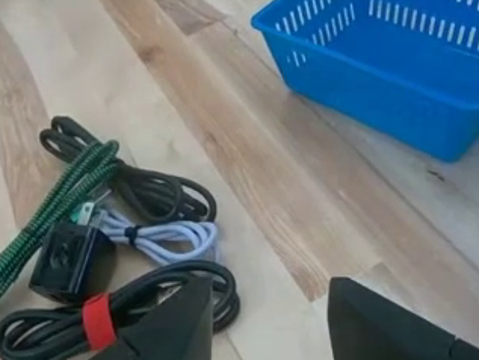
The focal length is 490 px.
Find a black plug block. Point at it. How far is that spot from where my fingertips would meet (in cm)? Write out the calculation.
Where the fingertips would meet: at (272, 294), depth ≈ 10.9 cm
Black plug block: at (77, 257), depth ≈ 26.1 cm
Forward = object depth - fingertip depth = 26.1 - 10.9 = 15.2 cm
Right of the fingertips ≈ -8.9 cm
Down from the fingertips ≈ 0.6 cm
Straight-line distance = √(forward² + right² + down²) = √(15.2² + (-8.9)² + 0.6²) = 17.6 cm
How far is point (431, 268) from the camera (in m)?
0.248
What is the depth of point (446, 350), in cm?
7.0
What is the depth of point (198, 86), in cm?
37.3
